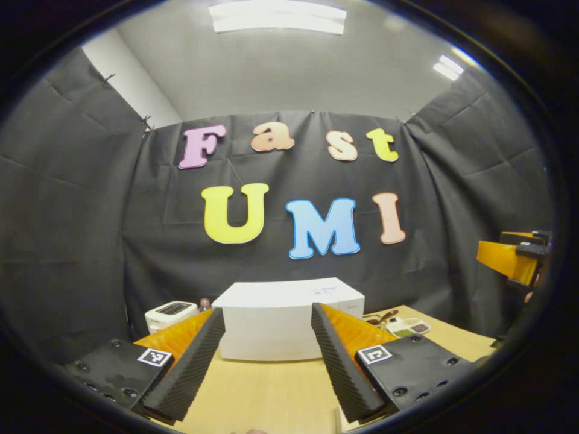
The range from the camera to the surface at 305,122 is 112.1 centimeters.
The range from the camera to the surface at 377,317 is 58.7 centimeters.
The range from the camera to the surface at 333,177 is 102.0 centimeters.
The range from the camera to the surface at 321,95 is 197.8 centimeters.
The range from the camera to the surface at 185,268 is 82.7 centimeters.
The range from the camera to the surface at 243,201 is 94.9 centimeters.
